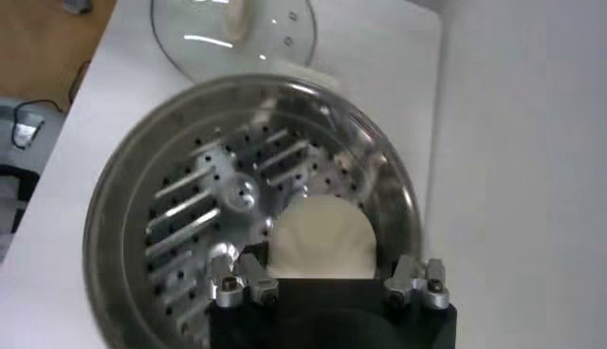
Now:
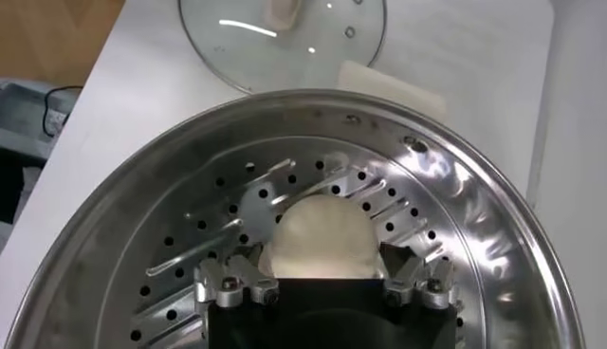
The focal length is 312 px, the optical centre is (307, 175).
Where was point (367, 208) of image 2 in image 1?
[299, 155]
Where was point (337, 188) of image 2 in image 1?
[277, 143]
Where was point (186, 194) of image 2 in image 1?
[175, 151]
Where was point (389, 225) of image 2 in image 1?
[314, 165]
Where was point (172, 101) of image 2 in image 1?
[151, 99]
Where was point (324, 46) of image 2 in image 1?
[269, 52]
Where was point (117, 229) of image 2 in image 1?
[134, 167]
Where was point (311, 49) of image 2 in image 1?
[262, 56]
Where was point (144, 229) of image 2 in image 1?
[149, 172]
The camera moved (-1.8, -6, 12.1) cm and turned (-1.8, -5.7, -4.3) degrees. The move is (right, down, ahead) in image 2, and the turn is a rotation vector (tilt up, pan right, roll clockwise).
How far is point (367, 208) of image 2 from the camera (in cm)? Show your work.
In image 1: (299, 155)
Lens distortion: small
Without the rotation = (299, 155) rotated by (1.8, 5.7, 4.3) degrees = (332, 146)
Parallax in y = 146 - 208 = -62 px
Pixels from centre = 146 - 175 = -29 px
Depth = (focal length * move down - pixels from centre * move ahead) / parallax = (312 * (-6) - (-29) * 12.1) / (-62) = (-1872 - (-350.9)) / (-62) = -1521.1 / (-62) = 24.5 cm
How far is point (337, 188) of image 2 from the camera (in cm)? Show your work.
In image 1: (277, 143)
Lens distortion: small
Without the rotation = (277, 143) rotated by (1.8, 5.7, 4.3) degrees = (311, 132)
Parallax in y = 132 - 188 = -56 px
Pixels from centre = 132 - 175 = -43 px
Depth = (focal length * move down - pixels from centre * move ahead) / parallax = (312 * (-6) - (-43) * 12.1) / (-56) = (-1872 - (-520.3)) / (-56) = -1351.7 / (-56) = 24.1 cm
